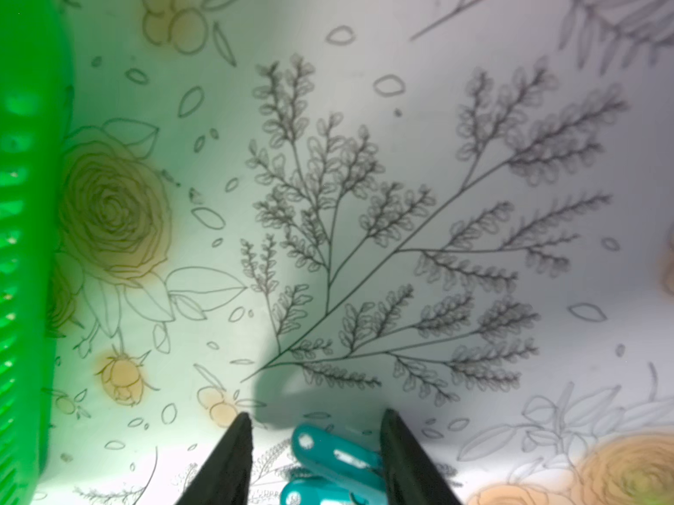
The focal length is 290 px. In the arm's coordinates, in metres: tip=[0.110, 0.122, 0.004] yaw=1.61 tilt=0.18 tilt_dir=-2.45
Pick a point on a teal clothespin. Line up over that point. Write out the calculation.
Teal clothespin: at (345, 489)
Spot straight below the gripper: (315, 427)
Gap right in the picture ≈ 0.010 m
Gap up in the picture ≈ -0.022 m
Picture right, in the arm's axes = (cos(yaw), sin(yaw)) = (cos(1.61), sin(1.61)) = (-0.039, 0.999)
Picture up, in the arm's axes = (-sin(yaw), cos(yaw)) = (-0.999, -0.039)
Move = gap right × picture right + gap up × picture up = 0.010 × (-0.039, 0.999) + (-0.022) × (-0.999, -0.039) = (0.022, 0.011) m
Goal = tip + move = (0.110, 0.122) + (0.022, 0.011) = (0.132, 0.133) m
Distance to move = √(0.022² + 0.011²) = 0.025 m
Lined up already (within 0.02 m)? 0.025 ≥ 0.02, so no
